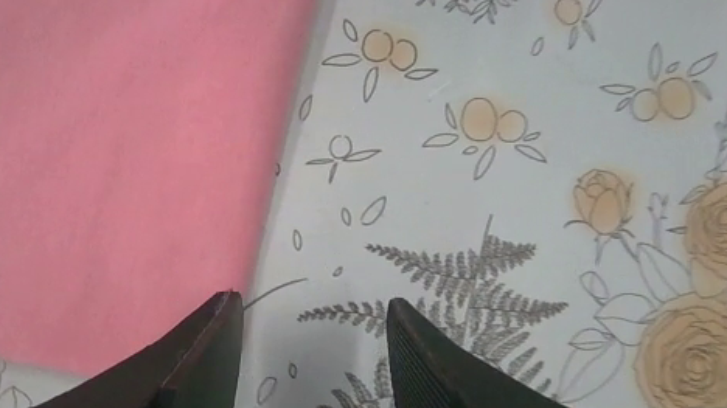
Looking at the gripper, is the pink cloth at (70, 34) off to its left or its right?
Left

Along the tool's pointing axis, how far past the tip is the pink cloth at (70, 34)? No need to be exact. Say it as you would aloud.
Six centimetres

